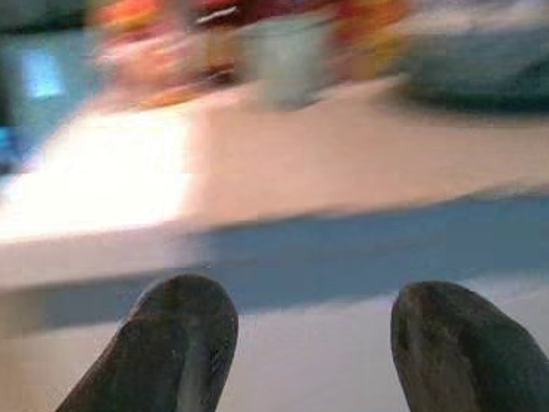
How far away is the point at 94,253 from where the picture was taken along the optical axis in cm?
35.6

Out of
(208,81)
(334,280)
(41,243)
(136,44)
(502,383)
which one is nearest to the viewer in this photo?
(502,383)

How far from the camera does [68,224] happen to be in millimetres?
364

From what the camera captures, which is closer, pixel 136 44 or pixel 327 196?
pixel 327 196

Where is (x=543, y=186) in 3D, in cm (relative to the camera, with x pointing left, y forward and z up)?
(-16.0, 36.1, 1.1)

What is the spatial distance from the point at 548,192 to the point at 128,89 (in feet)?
1.501

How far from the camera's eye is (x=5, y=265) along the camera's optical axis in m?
0.349

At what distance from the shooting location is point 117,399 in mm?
64

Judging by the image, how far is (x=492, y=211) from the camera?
1.194 feet

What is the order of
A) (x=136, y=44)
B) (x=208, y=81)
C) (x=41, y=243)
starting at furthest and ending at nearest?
(x=208, y=81), (x=136, y=44), (x=41, y=243)

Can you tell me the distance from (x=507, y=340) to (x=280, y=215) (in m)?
0.280

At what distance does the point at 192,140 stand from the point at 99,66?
207 millimetres

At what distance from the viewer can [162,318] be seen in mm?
79

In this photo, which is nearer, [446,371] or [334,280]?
[446,371]

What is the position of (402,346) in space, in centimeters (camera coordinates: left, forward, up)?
(-2.2, 10.1, -2.4)

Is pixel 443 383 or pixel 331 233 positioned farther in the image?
pixel 331 233

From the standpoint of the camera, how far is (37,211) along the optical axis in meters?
0.392

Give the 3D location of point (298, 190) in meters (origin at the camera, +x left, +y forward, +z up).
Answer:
(-0.015, 0.390, 0.009)

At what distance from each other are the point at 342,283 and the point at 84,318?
17.2 cm

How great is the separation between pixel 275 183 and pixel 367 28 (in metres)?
0.368

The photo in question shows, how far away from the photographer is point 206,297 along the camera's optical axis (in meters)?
0.089

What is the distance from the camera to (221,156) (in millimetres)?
482
